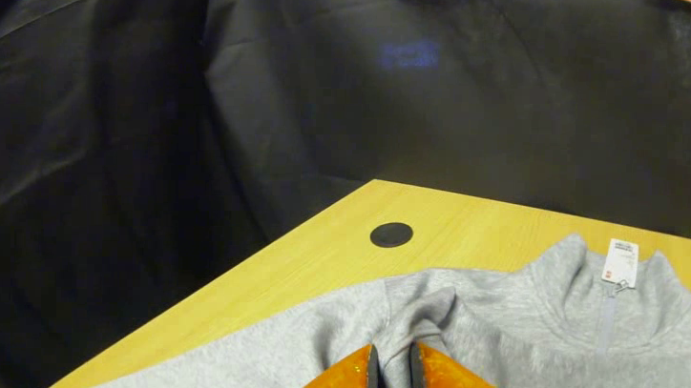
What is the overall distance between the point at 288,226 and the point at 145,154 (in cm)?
46.1

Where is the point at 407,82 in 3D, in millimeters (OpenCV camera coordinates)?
(86, -190, 425)

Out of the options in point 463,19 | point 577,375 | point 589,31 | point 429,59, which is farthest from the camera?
point 429,59

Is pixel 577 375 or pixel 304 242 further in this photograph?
pixel 304 242

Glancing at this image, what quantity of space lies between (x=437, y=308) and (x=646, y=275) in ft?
0.766

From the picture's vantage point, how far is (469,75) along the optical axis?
354 millimetres

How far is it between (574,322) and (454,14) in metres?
0.419

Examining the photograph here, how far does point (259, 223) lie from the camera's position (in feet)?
2.766

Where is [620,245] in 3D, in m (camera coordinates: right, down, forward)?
(0.331, 0.067, 0.256)

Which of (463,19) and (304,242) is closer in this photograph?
(463,19)

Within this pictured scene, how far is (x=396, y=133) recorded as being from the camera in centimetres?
49.5

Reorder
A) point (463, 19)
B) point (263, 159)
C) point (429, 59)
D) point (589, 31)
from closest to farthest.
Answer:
point (589, 31), point (463, 19), point (429, 59), point (263, 159)

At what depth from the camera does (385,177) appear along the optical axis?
1.892ft

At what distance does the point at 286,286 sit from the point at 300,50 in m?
0.463

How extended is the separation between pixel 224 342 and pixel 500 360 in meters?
0.254

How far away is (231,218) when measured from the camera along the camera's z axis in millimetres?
856

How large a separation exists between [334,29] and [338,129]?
218 mm

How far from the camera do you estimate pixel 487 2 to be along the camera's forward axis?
0.275 meters

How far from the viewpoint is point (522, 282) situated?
249 mm

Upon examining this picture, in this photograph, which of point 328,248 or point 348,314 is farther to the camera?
point 328,248

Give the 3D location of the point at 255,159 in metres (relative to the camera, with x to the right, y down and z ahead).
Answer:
(-0.221, -0.096, 0.724)

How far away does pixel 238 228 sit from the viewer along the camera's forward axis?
873 mm

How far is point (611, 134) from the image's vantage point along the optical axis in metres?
0.256
